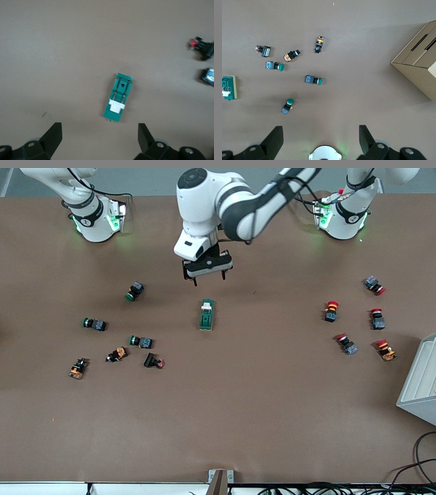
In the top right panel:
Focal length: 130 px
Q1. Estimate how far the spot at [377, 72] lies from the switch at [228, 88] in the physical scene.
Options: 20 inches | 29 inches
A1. 29 inches

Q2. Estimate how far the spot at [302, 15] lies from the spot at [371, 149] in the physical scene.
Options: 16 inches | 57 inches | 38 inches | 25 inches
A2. 25 inches

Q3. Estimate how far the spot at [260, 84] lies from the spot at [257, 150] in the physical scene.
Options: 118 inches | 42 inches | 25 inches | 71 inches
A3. 25 inches

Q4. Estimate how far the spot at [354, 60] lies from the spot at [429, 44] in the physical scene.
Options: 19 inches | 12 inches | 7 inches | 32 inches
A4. 12 inches

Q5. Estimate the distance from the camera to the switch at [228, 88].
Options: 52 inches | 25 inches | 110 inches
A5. 25 inches

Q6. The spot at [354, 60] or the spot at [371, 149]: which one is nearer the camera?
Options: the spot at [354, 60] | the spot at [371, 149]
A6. the spot at [371, 149]

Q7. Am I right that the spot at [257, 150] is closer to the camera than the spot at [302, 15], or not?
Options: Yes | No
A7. Yes

